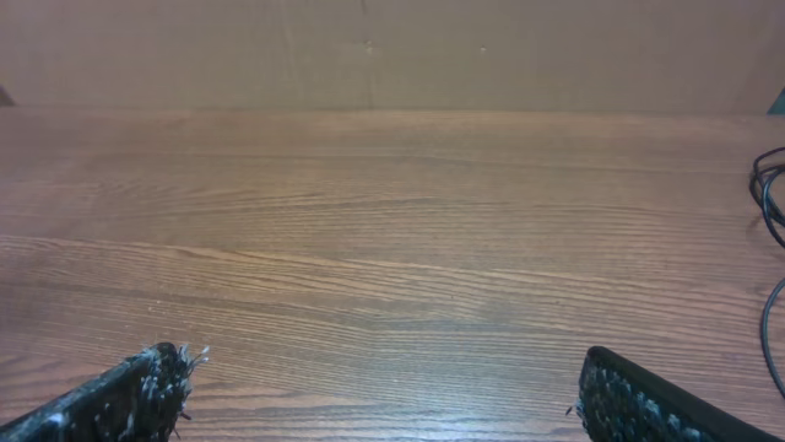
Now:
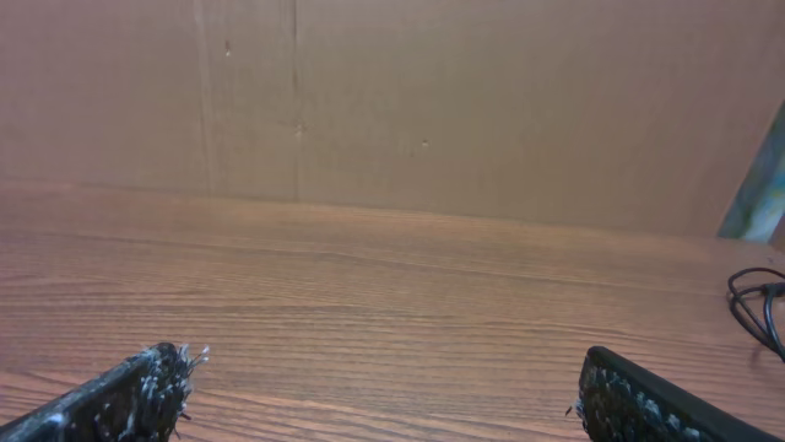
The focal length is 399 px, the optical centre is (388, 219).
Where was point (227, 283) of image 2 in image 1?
[336, 185]
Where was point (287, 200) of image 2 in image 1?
[363, 109]
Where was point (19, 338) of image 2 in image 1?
[217, 231]
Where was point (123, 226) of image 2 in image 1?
[244, 144]
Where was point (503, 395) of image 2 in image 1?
[544, 256]
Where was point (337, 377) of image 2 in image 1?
[428, 248]
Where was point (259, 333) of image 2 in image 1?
[369, 221]
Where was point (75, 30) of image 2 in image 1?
out of view
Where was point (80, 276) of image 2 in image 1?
[233, 187]
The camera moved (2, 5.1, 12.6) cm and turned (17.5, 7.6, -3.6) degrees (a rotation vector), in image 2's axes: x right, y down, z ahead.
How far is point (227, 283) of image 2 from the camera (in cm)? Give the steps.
In image 1: (336, 185)
Lens distortion: small
With the camera's turn undone = (336, 185) rotated by (-17.5, -7.6, 3.6) degrees = (277, 304)
Parallax in x = 277 − 227 = 50 px
Pixels from centre = 277 − 388 = -111 px
Depth = (focal length × move right − pixels from centre × move ahead) ÷ parallax = (399 × 2 − (-111) × 12.6) ÷ 50 = (798 − (-1398.6)) ÷ 50 = 2196.6 ÷ 50 = 43.9 cm
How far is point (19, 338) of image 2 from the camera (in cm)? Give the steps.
In image 1: (217, 231)
Lens distortion: small
With the camera's turn undone = (217, 231) rotated by (-17.5, -7.6, 3.6) degrees = (133, 349)
Parallax in x = 133 − 19 = 114 px
Pixels from centre = 133 − 388 = -255 px
Depth = (focal length × move right − pixels from centre × move ahead) ÷ parallax = (399 × 2 − (-255) × 12.6) ÷ 114 = (798 − (-3213)) ÷ 114 = 4011 ÷ 114 = 35.2 cm
